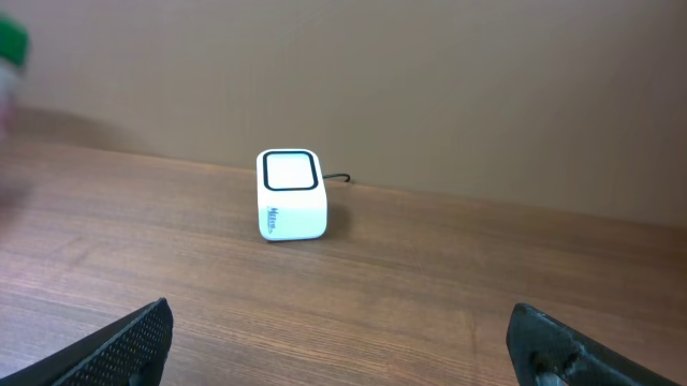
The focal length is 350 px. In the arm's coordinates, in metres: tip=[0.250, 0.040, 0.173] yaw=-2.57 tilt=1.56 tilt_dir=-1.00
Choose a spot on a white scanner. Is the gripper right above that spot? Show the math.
White scanner: at (292, 194)
Where the gripper would land: below the picture
Error right in the picture ~ -0.056 m
Error up in the picture ~ 0.333 m
Picture right, in the arm's axes = (cos(yaw), sin(yaw)) = (cos(-2.57), sin(-2.57)) = (-0.841, -0.541)
Picture up, in the arm's axes = (-sin(yaw), cos(yaw)) = (0.541, -0.841)
Move = error right * picture right + error up * picture up = -0.056 * (-0.841, -0.541) + 0.333 * (0.541, -0.841) = (0.227, -0.250) m
Goal = tip + move = (0.250, 0.040) + (0.227, -0.250) = (0.477, -0.210) m
Distance to move = sqrt(0.227**2 + (-0.250)**2) = 0.338 m
Lined up (within 0.02 m)? 0.338 >= 0.02, so no
